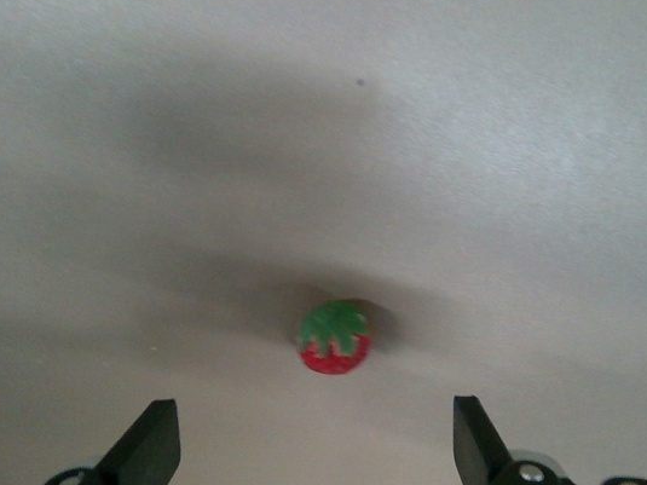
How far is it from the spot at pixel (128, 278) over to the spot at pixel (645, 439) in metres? 0.256 m.
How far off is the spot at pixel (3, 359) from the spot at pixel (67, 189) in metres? 0.095 m.
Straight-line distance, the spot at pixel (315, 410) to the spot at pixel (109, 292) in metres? 0.112 m.
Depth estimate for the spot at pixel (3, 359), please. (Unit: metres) 0.235 m.
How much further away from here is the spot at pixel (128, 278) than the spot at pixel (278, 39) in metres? 0.034 m.
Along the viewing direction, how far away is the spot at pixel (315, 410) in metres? 0.228 m.
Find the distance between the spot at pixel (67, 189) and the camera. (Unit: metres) 0.209 m.
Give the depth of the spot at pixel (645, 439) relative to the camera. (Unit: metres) 0.216 m.
